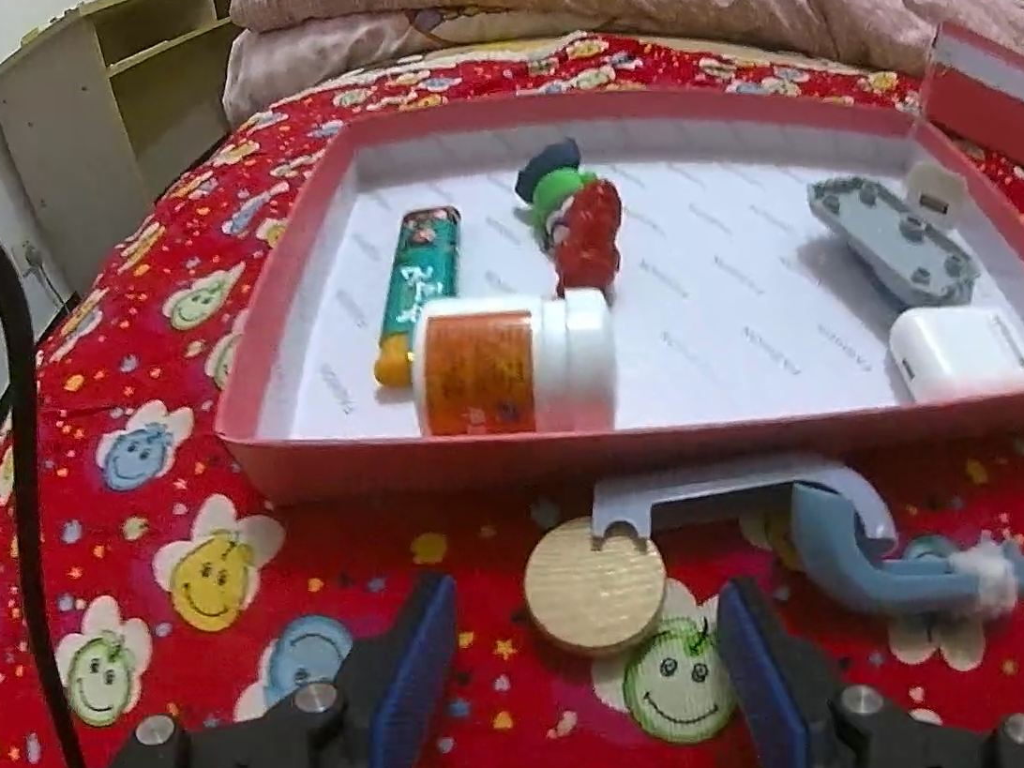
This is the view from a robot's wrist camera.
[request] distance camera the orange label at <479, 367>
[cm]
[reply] 12 cm
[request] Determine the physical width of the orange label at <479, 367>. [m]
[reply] 0.02 m
